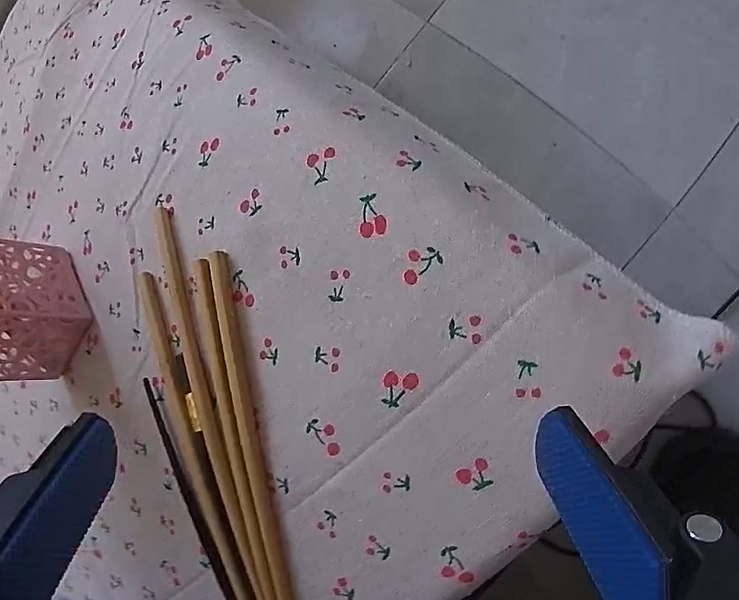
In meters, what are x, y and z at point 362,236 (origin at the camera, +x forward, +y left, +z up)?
(0.213, 0.003, 0.025)

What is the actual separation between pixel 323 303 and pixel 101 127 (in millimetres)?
222

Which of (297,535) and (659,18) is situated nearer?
(297,535)

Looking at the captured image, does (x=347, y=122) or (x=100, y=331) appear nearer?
(x=347, y=122)

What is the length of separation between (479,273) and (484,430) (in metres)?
0.06

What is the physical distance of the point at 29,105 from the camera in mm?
368

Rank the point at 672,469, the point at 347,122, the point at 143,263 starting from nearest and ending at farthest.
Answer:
1. the point at 347,122
2. the point at 143,263
3. the point at 672,469

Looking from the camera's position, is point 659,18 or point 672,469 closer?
point 672,469

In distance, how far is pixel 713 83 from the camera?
1.154ft

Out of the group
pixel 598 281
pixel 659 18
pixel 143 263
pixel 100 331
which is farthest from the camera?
pixel 659 18

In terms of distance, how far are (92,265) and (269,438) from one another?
0.582 feet

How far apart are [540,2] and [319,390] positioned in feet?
1.36

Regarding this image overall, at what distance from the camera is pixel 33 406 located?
14.15 inches

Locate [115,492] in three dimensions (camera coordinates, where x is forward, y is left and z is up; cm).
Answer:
(30.2, 16.1, -12.7)

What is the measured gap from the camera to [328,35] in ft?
1.78

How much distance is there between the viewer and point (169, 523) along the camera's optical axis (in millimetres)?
272

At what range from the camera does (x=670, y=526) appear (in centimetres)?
7.3

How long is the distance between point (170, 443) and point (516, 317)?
193mm

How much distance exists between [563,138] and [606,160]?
0.04m

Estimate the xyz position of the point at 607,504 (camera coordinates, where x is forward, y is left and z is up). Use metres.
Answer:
(0.082, -0.042, -0.036)

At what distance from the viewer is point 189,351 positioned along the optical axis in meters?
0.26

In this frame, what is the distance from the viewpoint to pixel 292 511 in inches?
9.01

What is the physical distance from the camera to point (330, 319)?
0.725 ft
